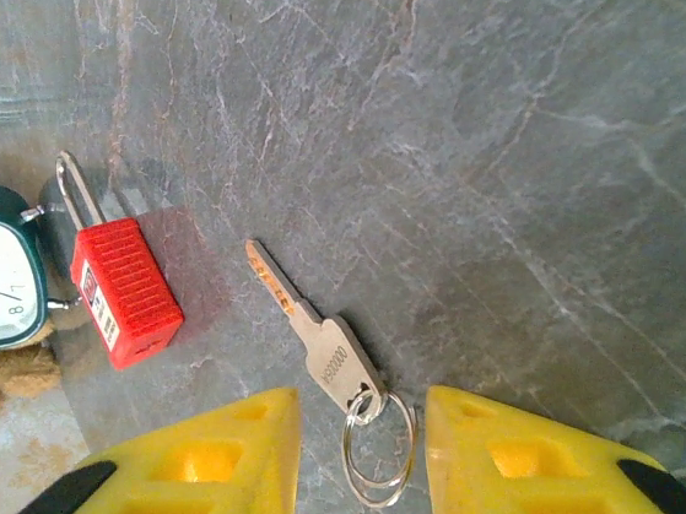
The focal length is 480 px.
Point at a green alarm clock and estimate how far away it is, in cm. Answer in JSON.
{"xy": [6, 296], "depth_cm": 27.8}
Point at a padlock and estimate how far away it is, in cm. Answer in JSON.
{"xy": [115, 274], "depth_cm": 16.7}
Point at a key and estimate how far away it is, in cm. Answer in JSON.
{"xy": [339, 366], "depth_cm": 10.6}
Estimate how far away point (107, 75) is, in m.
0.16
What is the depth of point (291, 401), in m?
0.08
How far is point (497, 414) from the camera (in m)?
0.08
